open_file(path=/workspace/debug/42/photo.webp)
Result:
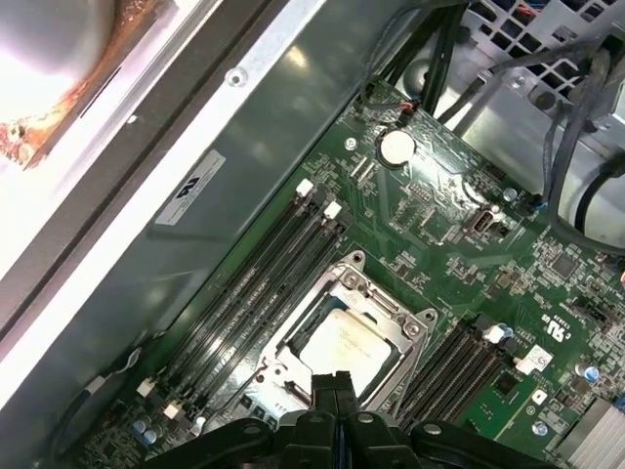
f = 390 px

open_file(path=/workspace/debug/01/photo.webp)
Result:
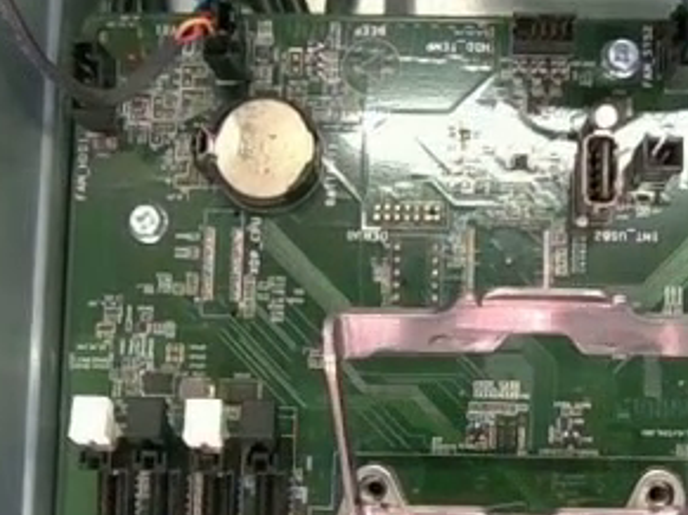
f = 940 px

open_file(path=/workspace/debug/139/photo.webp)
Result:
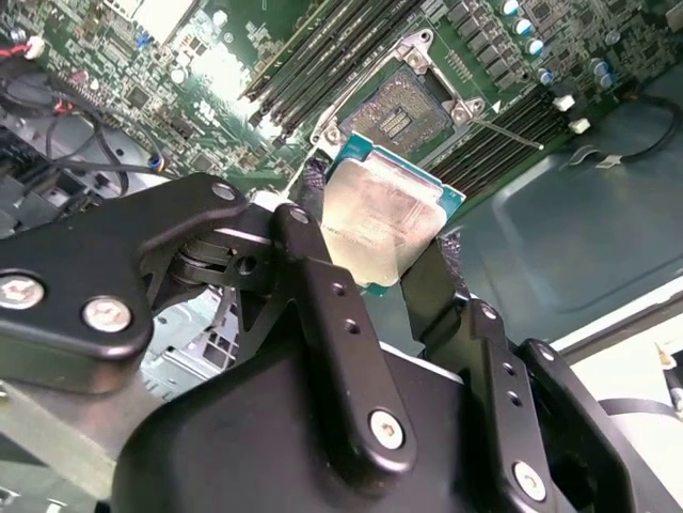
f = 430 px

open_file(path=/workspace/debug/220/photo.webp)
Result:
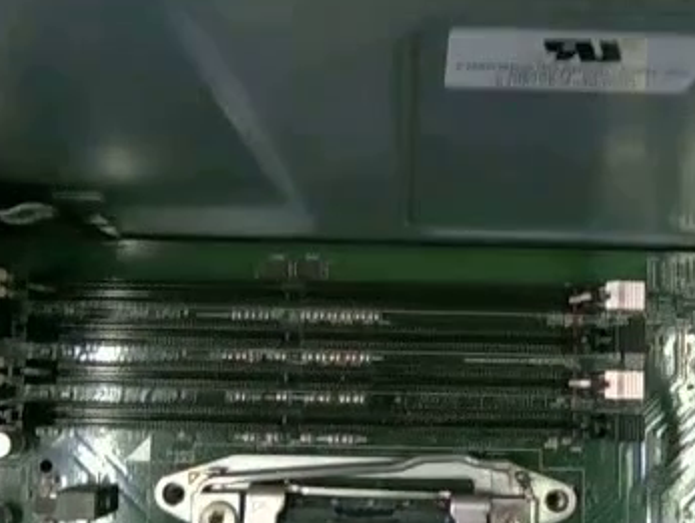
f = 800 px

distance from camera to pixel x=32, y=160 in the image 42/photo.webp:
261 millimeters
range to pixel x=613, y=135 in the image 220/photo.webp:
117 millimeters
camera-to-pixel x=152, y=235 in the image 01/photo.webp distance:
194 millimeters
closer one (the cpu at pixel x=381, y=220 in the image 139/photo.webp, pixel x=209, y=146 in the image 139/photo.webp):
The cpu at pixel x=381, y=220 in the image 139/photo.webp
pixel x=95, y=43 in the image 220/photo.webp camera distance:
99 millimeters
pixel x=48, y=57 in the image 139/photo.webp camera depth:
269 millimeters
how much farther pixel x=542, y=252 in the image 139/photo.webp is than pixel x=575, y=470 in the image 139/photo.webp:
158 millimeters
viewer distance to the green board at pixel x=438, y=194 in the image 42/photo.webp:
234 millimeters
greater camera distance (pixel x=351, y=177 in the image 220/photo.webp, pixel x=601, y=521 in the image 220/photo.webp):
Pixel x=601, y=521 in the image 220/photo.webp
